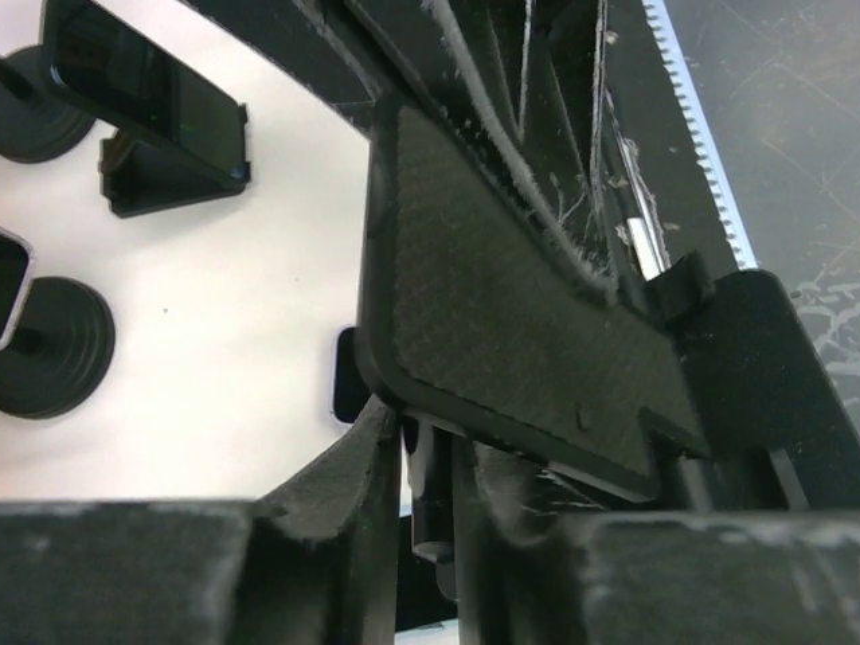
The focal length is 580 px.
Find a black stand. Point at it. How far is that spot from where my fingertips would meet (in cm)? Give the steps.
Where the fingertips would meet: pixel (427, 397), depth ≈ 14.9 cm
Black stand: pixel (43, 375), depth ≈ 43.3 cm
Ahead = object depth − fingertip depth = 43.3 − 14.9 = 28.4 cm
Right of the fingertips ≈ -29.2 cm
Down from the fingertips ≈ 2.0 cm
Straight-line distance = √(ahead² + right² + down²) = √(28.4² + (-29.2)² + 2.0²) = 40.8 cm
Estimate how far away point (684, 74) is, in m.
0.452
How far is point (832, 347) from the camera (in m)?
0.389
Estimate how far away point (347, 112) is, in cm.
12.4
